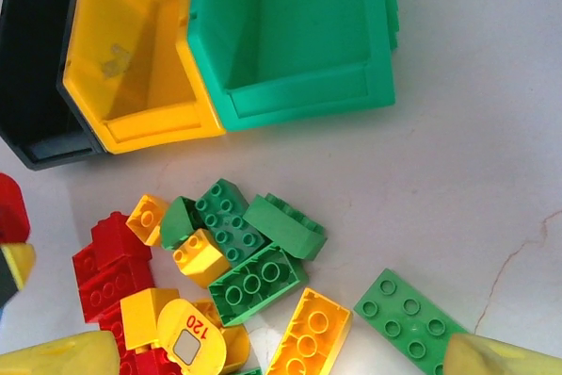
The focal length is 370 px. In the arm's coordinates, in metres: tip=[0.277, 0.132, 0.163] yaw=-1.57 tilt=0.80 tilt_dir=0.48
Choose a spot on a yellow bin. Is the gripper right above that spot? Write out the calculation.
Yellow bin: pixel (133, 77)
Where the gripper would land: (380, 325)
Gap right in the picture ~ -0.209 m
Gap up in the picture ~ 0.213 m
Picture right, in the arm's axes = (cos(yaw), sin(yaw)) = (cos(-1.57), sin(-1.57)) = (0.001, -1.000)
Picture up, in the arm's axes = (-sin(yaw), cos(yaw)) = (1.000, 0.001)
Move = gap right * picture right + gap up * picture up = -0.209 * (0.001, -1.000) + 0.213 * (1.000, 0.001) = (0.213, 0.209) m
New position = tip + move = (0.277, 0.132) + (0.213, 0.209) = (0.490, 0.341) m
Distance to move = sqrt(0.213**2 + 0.209**2) = 0.298 m
Lined up (within 0.02 m)? 0.298 >= 0.02, so no
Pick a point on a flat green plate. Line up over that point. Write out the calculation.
Flat green plate: pixel (410, 326)
Where the gripper would land: (380, 325)
Gap right in the picture ~ 0.017 m
Gap up in the picture ~ 0.000 m
Picture right, in the arm's axes = (cos(yaw), sin(yaw)) = (cos(-1.57), sin(-1.57)) = (0.001, -1.000)
Picture up, in the arm's axes = (-sin(yaw), cos(yaw)) = (1.000, 0.001)
Move = gap right * picture right + gap up * picture up = 0.017 * (0.001, -1.000) + 0.000 * (1.000, 0.001) = (0.000, -0.017) m
New position = tip + move = (0.277, 0.132) + (0.000, -0.017) = (0.277, 0.115) m
Distance to move = sqrt(0.000**2 + (-0.017)**2) = 0.017 m
Lined up before moving (within 0.02 m)? 0.017 < 0.02, so yes
